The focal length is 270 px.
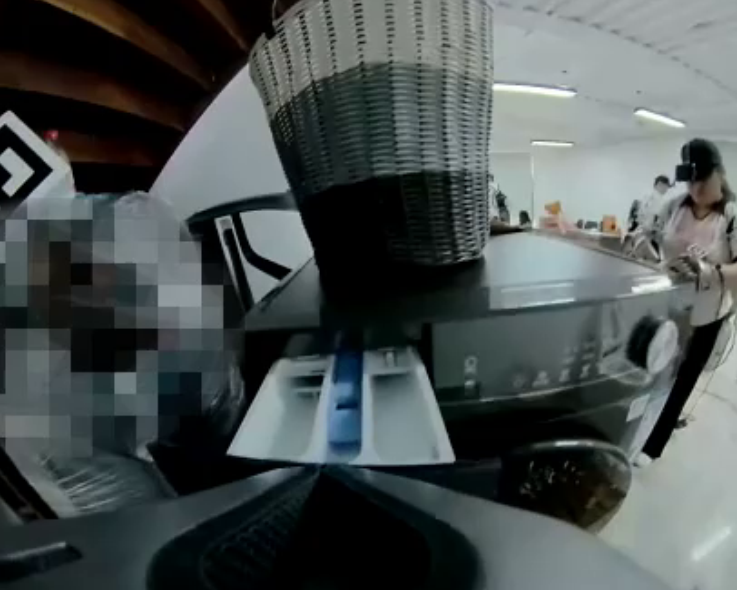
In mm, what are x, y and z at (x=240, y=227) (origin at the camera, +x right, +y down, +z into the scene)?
(-518, -290, 1062)

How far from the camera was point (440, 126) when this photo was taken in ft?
1.193

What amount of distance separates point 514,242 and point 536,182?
16.226 feet

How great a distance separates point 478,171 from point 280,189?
4.477 feet

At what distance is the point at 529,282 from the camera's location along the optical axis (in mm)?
317

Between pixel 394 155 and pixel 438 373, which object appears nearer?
pixel 438 373

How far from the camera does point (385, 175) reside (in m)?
0.376

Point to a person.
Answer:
(701,244)

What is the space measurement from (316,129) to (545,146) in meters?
5.399

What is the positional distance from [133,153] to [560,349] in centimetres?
195.5

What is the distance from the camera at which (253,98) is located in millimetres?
1331

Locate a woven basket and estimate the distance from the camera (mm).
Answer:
(376, 118), 350 mm

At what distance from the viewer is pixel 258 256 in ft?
3.608

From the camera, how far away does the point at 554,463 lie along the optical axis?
0.245 metres

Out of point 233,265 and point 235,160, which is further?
point 235,160

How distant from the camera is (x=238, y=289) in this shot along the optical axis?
3.671 feet

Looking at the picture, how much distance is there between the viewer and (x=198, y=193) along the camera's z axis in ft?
4.839

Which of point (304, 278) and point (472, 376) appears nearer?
point (472, 376)

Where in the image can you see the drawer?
(345, 405)

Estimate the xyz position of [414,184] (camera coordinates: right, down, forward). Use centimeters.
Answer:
(6.5, -15.3, 38.0)
